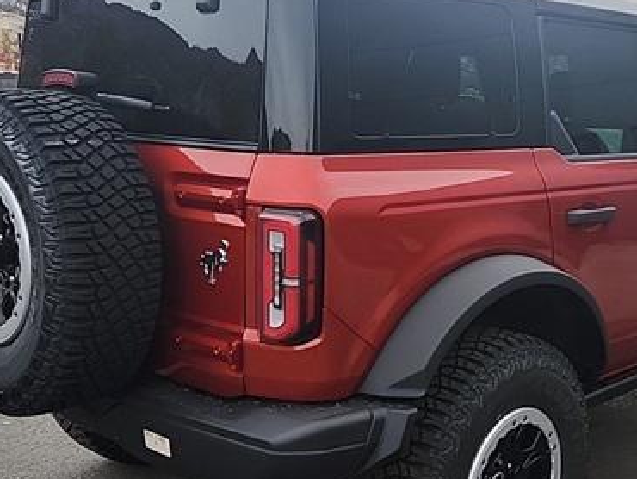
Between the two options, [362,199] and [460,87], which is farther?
[460,87]

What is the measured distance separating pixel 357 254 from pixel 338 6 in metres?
0.66

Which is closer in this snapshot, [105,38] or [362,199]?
[362,199]

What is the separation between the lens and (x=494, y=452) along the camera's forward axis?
2370 millimetres

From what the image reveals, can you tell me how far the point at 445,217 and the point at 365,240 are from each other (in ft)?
0.95

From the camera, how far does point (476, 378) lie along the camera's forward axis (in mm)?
2268

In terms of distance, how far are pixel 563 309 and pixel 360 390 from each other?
870 mm

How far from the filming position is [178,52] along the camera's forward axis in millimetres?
2405

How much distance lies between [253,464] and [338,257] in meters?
0.54

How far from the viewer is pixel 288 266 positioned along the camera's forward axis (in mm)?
2020

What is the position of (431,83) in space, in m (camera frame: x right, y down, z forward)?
(0.33, -0.45, 2.39)

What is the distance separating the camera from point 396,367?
2150 millimetres

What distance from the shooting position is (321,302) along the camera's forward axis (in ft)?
6.73

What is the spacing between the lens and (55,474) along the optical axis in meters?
3.50

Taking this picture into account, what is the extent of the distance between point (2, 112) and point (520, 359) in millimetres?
1554

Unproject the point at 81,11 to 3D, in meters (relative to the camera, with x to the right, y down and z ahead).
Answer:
(-0.77, -0.75, 2.80)

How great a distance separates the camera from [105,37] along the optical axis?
2688 millimetres

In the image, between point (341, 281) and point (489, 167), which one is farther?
point (489, 167)

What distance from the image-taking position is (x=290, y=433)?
6.61ft

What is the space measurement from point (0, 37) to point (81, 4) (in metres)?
41.8

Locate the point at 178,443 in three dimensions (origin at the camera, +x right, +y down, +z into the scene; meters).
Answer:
(-0.36, 0.53, 2.19)
